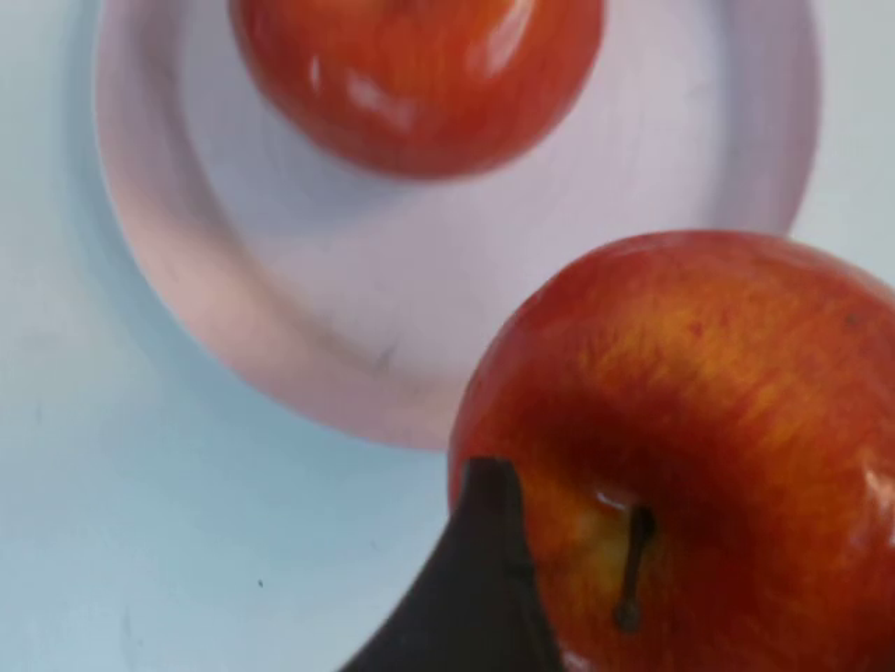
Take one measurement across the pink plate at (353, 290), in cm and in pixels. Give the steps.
True size ≈ 18.3 cm
Edge pixels: (122, 224), (789, 224)
Apparent size = 789 - 122 = 667 px
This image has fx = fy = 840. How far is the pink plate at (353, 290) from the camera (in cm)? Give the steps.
Distance from the camera = focal length × true size / apparent size = 840 × 18.3 / 667 = 23.0 cm
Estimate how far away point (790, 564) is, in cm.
10.5
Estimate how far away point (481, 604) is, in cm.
7.5
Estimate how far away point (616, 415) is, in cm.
11.6
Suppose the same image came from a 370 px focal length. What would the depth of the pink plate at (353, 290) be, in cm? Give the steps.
Distance from the camera = focal length × true size / apparent size = 370 × 18.3 / 667 = 10.2 cm
